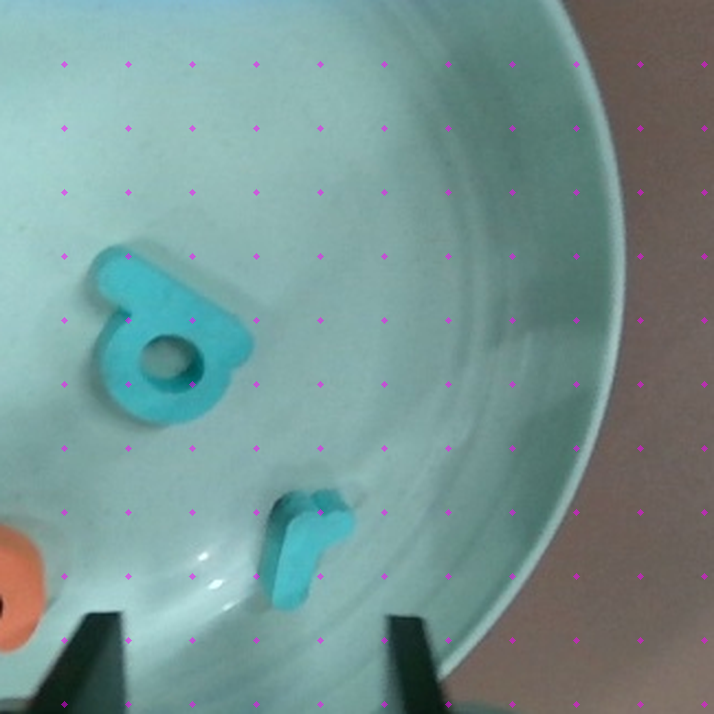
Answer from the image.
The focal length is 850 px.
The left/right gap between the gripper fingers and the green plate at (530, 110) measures 5 cm right.
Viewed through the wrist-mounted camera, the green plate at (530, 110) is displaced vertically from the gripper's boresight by 10 cm up.
